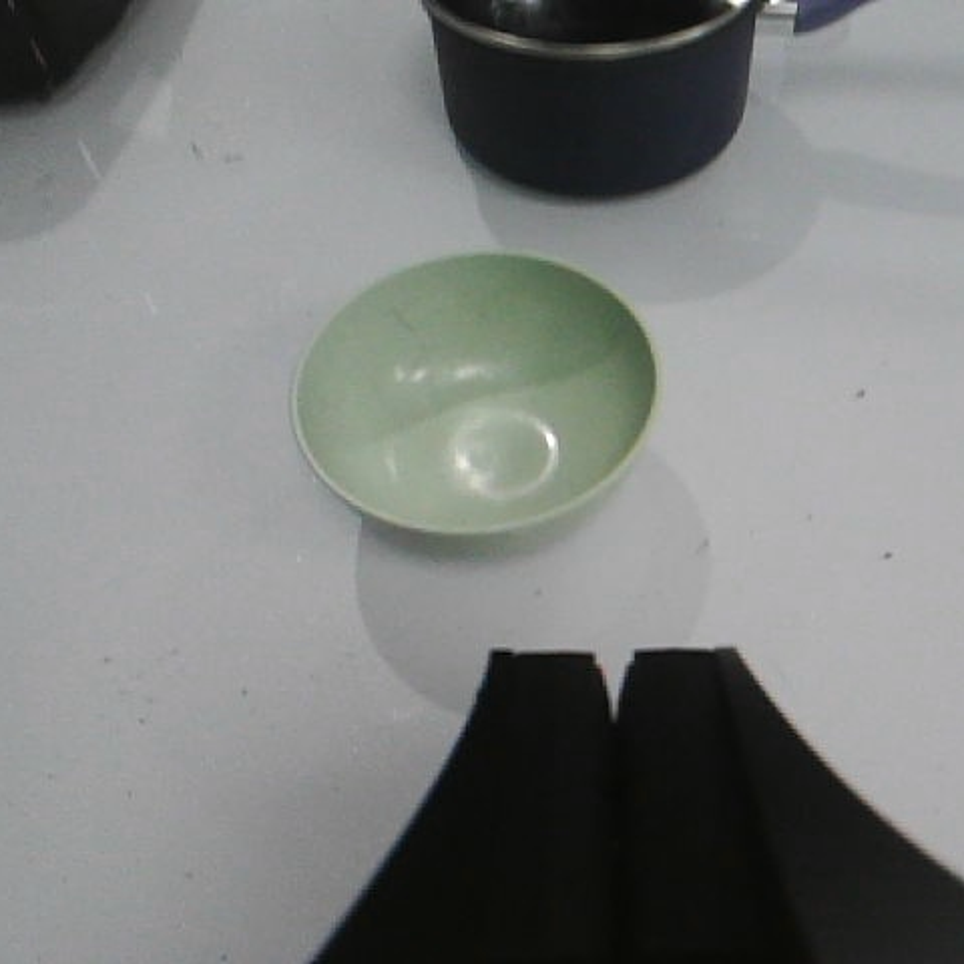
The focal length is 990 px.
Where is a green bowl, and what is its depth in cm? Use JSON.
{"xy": [474, 396], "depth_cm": 43.5}
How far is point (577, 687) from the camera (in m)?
0.106
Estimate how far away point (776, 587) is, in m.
0.378
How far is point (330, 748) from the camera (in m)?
0.345
